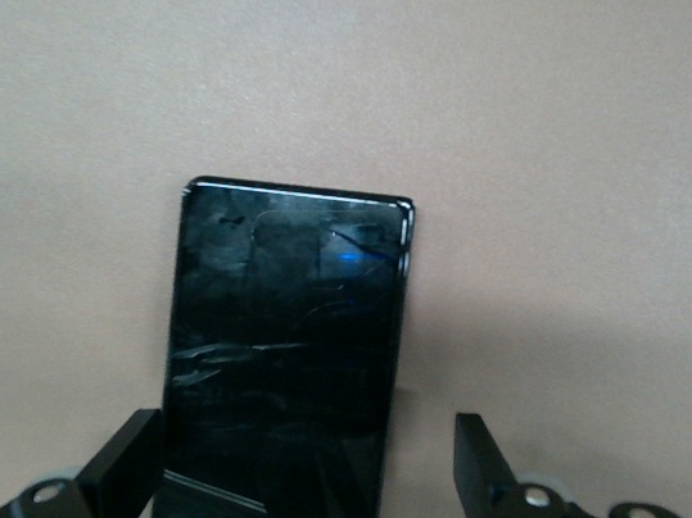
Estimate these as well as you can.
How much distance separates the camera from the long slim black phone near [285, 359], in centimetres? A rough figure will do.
15 cm
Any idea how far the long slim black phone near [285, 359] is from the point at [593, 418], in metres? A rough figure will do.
0.10 m
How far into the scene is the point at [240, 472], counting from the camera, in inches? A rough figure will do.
6 in
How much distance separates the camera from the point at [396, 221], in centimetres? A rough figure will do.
14 cm
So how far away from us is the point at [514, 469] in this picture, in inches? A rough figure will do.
7 in
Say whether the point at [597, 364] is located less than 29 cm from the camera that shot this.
yes
